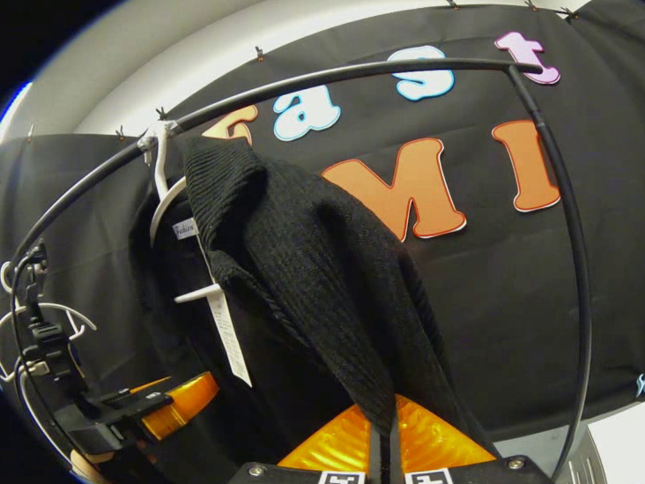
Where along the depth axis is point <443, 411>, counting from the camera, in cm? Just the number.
11.9
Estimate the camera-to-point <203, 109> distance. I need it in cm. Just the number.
25.2
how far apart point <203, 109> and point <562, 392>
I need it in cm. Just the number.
143.2
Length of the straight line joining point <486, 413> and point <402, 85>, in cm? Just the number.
147.9
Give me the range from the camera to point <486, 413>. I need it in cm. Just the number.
80.0
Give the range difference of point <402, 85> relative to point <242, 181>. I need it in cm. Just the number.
67.0
